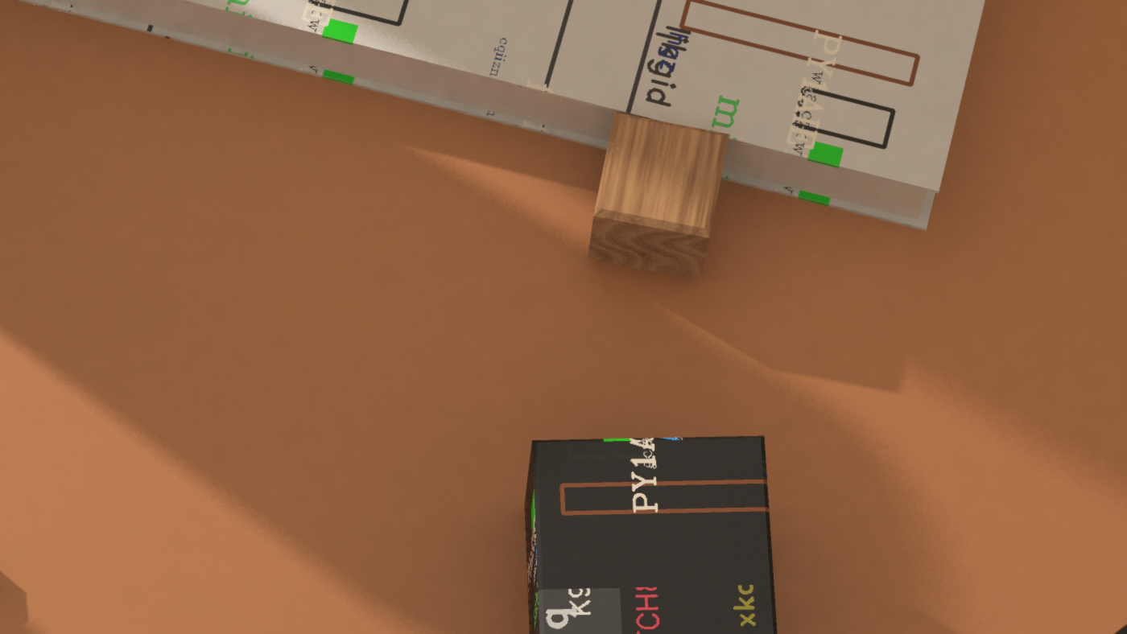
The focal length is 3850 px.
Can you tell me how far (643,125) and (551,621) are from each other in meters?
0.11

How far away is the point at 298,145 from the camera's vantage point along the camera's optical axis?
0.77m

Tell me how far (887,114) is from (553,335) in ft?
0.26

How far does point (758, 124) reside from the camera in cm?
75.4

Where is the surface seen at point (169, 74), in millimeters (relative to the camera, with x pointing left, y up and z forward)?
(79, 49, 772)

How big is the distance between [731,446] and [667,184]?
0.06 metres

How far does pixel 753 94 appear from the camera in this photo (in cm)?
75.6

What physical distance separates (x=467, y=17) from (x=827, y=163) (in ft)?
0.25

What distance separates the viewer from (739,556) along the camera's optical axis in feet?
2.30

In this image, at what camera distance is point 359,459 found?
742 millimetres

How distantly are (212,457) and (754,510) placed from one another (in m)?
0.11

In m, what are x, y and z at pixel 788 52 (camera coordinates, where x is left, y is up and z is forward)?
(-0.044, 0.052, 0.760)

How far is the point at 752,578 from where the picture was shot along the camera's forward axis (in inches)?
27.50

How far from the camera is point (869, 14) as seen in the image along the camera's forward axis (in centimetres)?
76.5

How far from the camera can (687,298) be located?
759mm

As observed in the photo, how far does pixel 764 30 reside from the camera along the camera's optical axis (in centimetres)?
76.2

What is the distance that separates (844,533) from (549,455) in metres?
0.07

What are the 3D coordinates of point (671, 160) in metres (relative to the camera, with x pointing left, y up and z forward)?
(-0.021, 0.030, 0.745)
